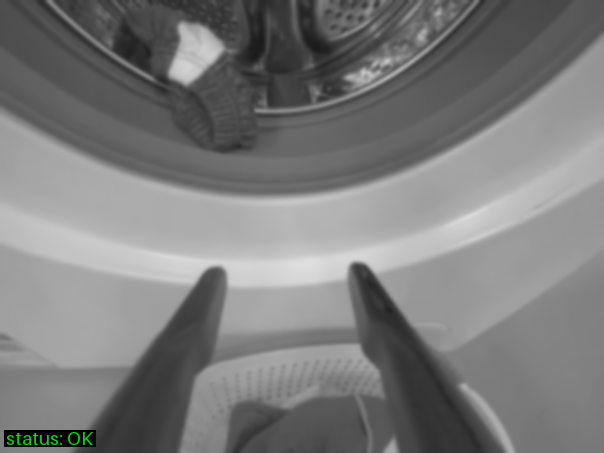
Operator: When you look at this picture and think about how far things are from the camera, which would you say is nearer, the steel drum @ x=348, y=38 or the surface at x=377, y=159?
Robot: the surface at x=377, y=159
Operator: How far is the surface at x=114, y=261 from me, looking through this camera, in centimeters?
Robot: approximately 19.8 centimeters
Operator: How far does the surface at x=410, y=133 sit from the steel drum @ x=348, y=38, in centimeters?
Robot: approximately 35.8 centimeters
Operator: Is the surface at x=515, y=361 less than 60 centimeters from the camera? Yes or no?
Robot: yes
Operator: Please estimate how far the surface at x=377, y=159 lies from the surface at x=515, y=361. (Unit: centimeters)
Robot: approximately 45.6 centimeters
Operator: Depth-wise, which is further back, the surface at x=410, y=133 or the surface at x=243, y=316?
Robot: the surface at x=243, y=316
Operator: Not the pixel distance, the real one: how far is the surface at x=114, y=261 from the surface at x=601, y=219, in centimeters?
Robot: approximately 34.5 centimeters
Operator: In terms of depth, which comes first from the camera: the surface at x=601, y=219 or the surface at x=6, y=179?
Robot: the surface at x=6, y=179
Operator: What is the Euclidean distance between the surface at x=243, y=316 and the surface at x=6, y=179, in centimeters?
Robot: approximately 18.7 centimeters
